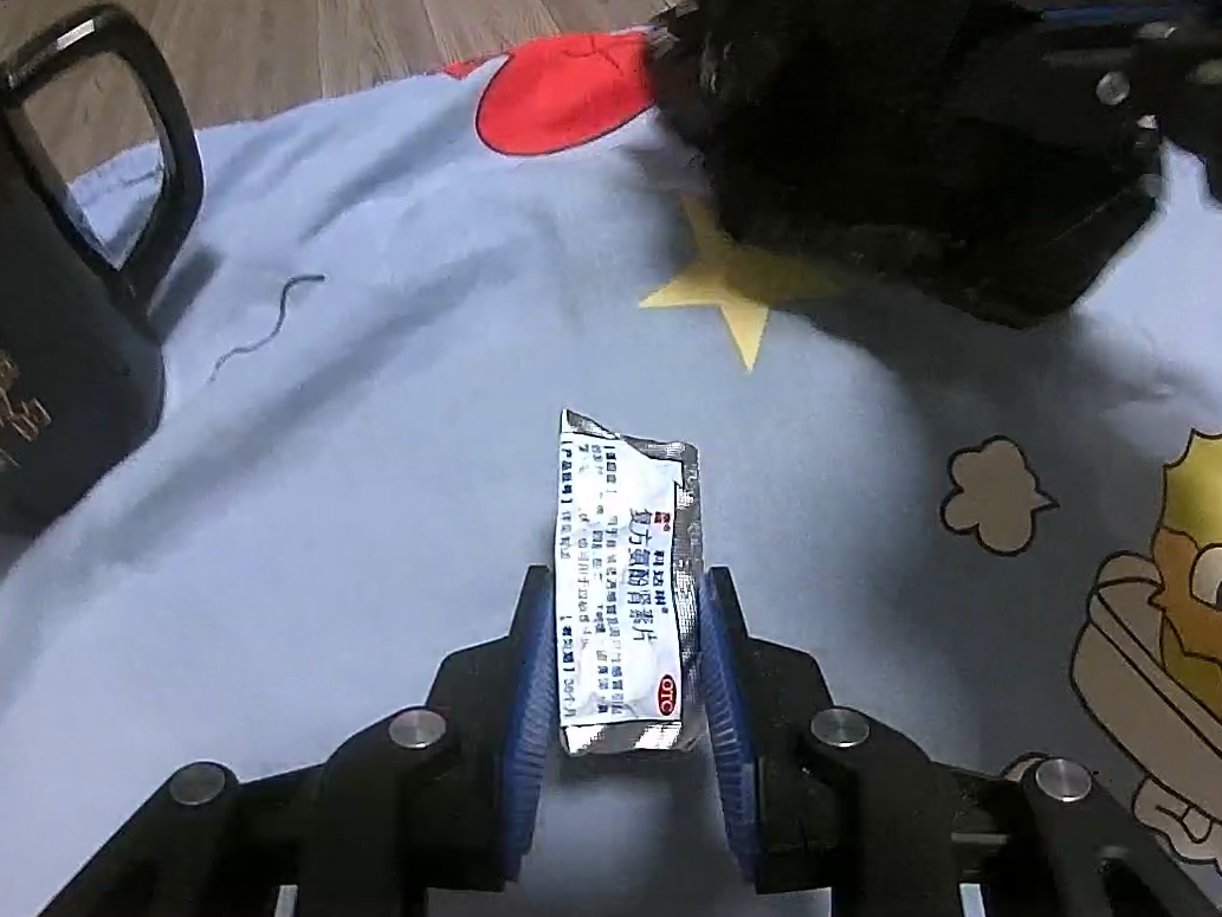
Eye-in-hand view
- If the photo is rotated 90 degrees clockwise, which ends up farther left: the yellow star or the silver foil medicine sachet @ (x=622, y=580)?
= the silver foil medicine sachet
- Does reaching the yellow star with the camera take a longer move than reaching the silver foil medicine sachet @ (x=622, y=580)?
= yes
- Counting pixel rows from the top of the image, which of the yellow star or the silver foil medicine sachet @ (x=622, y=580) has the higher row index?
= the silver foil medicine sachet
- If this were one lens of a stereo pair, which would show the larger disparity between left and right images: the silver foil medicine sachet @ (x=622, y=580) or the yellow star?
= the silver foil medicine sachet
